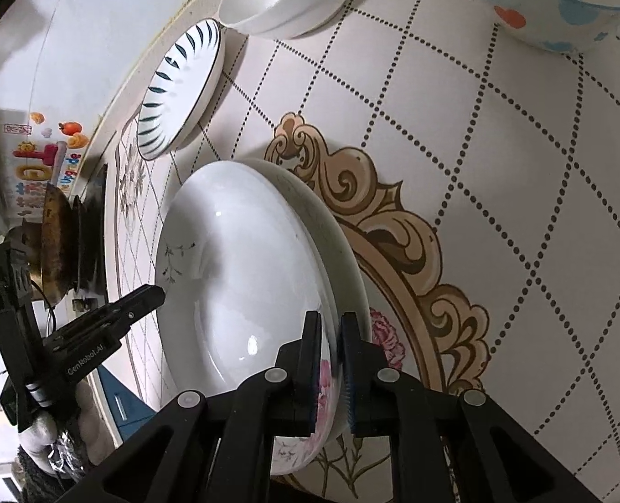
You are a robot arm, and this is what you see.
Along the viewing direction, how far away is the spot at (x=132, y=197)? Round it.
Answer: 0.37 m
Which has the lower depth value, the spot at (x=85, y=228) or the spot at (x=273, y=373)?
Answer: the spot at (x=273, y=373)
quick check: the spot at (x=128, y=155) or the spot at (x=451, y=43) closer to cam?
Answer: the spot at (x=451, y=43)
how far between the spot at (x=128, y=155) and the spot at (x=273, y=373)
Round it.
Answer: 0.49 m
